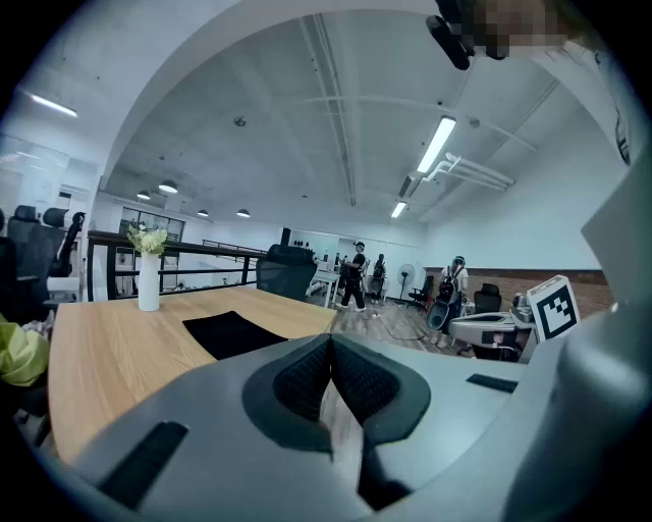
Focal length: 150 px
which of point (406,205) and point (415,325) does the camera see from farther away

Point (406,205).

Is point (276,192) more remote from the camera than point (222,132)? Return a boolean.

True

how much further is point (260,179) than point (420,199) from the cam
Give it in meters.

Around 0.80 metres.

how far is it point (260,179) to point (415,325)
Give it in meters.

Around 5.99 metres.

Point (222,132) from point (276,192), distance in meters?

Around 2.90 metres.

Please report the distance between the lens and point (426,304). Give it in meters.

Around 4.18 metres.

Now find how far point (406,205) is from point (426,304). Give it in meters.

Around 3.10 metres.

